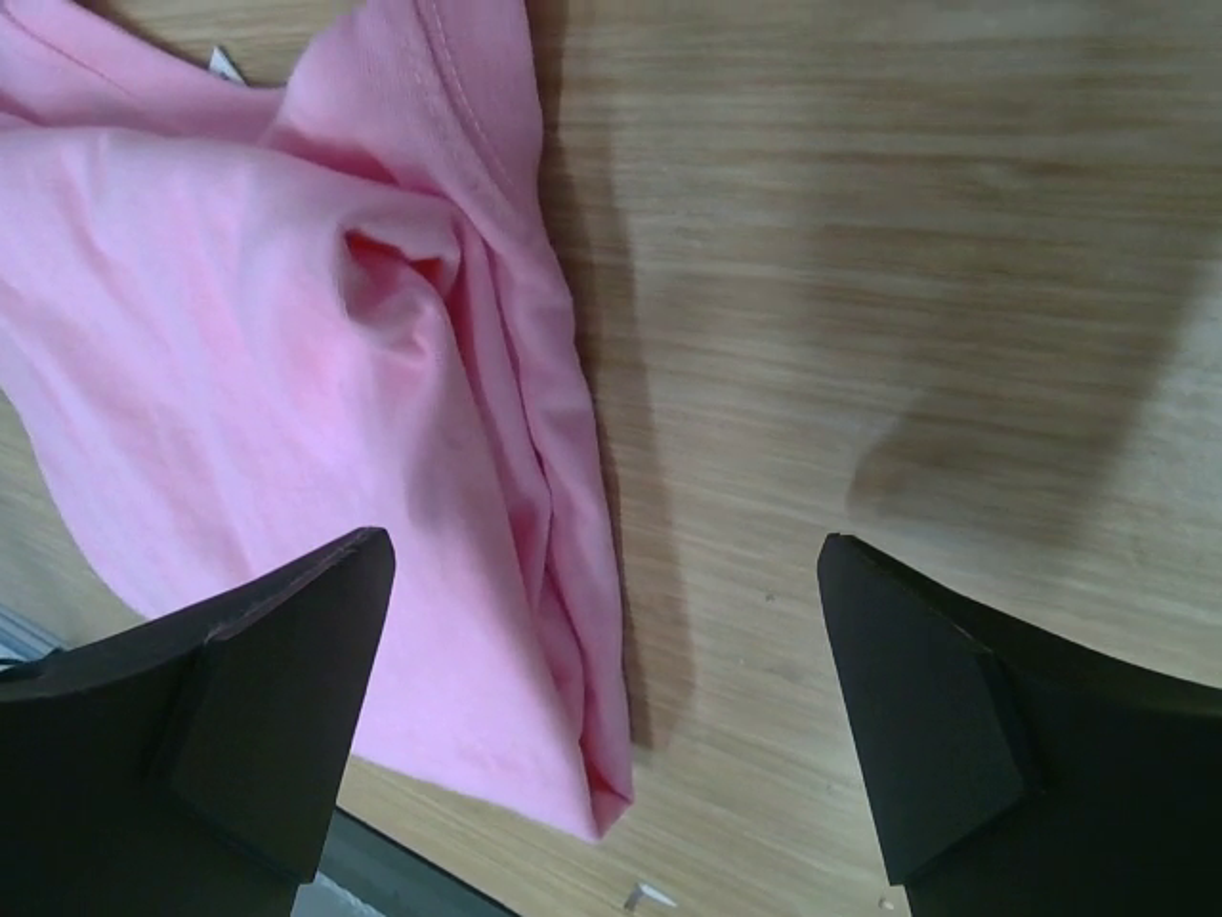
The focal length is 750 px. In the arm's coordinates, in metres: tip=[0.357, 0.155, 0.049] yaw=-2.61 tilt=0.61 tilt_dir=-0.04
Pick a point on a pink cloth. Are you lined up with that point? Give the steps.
Pink cloth: at (287, 306)
Going straight down, the gripper lands at: (680, 464)
Offset right in the picture ≈ -0.073 m
Offset up in the picture ≈ 0.037 m
Picture right, in the arm's axes = (cos(yaw), sin(yaw)) = (cos(-2.61), sin(-2.61)) = (-0.862, -0.507)
Picture up, in the arm's axes = (-sin(yaw), cos(yaw)) = (0.507, -0.862)
Move = offset right × picture right + offset up × picture up = -0.073 × (-0.862, -0.507) + 0.037 × (0.507, -0.862) = (0.082, 0.005) m
Goal = tip + move = (0.357, 0.155) + (0.082, 0.005) = (0.439, 0.160) m
Length of the move = √(0.082² + 0.005²) = 0.082 m
Lined up (within 0.02 m)? 0.082 ≥ 0.02, so no
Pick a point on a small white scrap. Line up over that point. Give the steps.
Small white scrap: at (222, 65)
Going straight down, the gripper lands at: (680, 464)
Offset right in the picture ≈ -0.126 m
Offset up in the picture ≈ 0.079 m
Picture right, in the arm's axes = (cos(yaw), sin(yaw)) = (cos(-2.61), sin(-2.61)) = (-0.862, -0.507)
Picture up, in the arm's axes = (-sin(yaw), cos(yaw)) = (0.507, -0.862)
Move = offset right × picture right + offset up × picture up = -0.126 × (-0.862, -0.507) + 0.079 × (0.507, -0.862) = (0.149, -0.004) m
Goal = tip + move = (0.357, 0.155) + (0.149, -0.004) = (0.506, 0.151) m
Length of the move = √(0.149² + (-0.004)²) = 0.149 m
Lined up before the move (within 0.02 m)? 0.149 ≥ 0.02, so no
